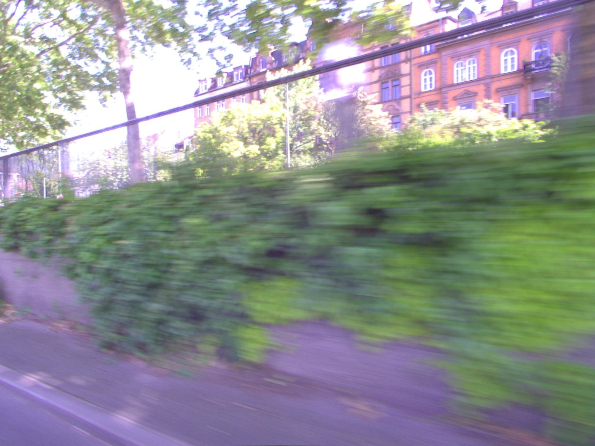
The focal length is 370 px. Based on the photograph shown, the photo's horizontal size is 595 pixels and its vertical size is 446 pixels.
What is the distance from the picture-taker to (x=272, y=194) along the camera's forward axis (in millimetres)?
3224

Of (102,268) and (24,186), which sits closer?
(102,268)

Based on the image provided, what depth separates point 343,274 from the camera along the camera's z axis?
267 cm

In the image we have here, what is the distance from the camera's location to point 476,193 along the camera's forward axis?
2.15 m

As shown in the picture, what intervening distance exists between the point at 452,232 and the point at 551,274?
0.59 metres

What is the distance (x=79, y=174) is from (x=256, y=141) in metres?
3.16

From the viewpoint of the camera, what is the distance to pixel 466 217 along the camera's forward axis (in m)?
2.31

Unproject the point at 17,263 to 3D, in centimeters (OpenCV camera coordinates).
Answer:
(-468, 65, 584)

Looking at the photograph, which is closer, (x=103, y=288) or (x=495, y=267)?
(x=495, y=267)

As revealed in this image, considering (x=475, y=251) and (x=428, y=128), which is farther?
(x=428, y=128)

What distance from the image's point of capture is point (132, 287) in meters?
3.71

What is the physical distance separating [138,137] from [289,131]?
2.28m

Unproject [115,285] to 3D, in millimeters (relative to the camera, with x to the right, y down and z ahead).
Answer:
(-2048, 677, 3994)

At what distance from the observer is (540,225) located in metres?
2.32

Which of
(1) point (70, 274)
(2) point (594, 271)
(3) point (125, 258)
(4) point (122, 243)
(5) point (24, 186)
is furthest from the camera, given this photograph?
(5) point (24, 186)

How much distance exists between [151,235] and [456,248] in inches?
101

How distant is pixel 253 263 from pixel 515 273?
186 cm

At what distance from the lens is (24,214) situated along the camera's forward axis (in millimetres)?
4948

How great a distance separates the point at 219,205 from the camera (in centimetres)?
305

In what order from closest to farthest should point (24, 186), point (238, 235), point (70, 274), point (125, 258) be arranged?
point (238, 235)
point (125, 258)
point (70, 274)
point (24, 186)

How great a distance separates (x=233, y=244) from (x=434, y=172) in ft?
5.40

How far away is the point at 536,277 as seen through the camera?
227 cm

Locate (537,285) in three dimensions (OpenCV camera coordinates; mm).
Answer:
(1468, 373, 2318)
